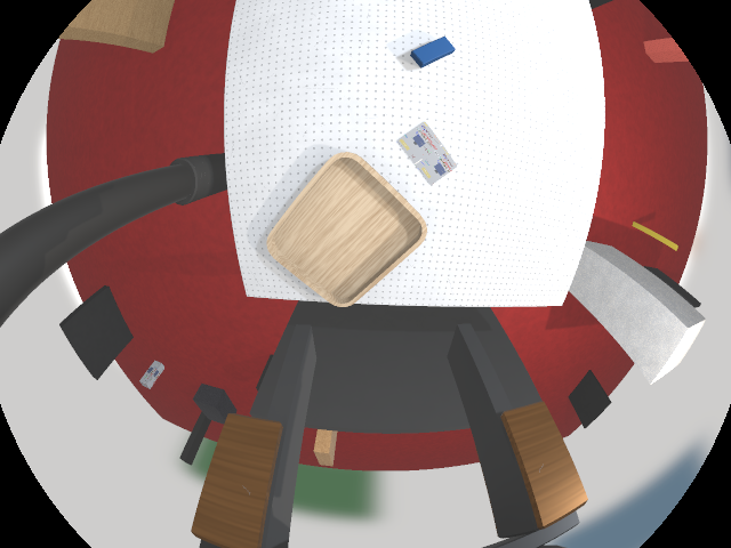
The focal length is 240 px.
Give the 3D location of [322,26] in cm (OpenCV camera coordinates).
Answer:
(-6.5, -37.6, 22.4)

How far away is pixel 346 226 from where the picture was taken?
377mm

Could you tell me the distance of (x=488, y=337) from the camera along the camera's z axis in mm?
699

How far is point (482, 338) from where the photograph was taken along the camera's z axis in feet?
2.28

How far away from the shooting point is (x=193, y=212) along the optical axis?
1.25 meters

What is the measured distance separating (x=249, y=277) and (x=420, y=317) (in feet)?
1.86

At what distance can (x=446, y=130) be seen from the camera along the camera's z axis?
0.989ft

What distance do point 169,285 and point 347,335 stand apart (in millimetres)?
1767

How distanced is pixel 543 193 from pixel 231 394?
3.00 metres

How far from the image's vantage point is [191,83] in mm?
853

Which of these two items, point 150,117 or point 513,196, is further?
point 150,117

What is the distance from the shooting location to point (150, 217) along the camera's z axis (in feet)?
4.13

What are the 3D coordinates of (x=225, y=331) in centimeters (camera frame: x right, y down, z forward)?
(-114.4, 47.2, 170.7)

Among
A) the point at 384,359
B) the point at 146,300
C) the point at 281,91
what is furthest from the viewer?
the point at 146,300

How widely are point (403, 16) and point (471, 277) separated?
0.47 meters

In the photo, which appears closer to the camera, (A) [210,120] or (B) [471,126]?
(B) [471,126]

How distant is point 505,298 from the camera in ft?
1.42
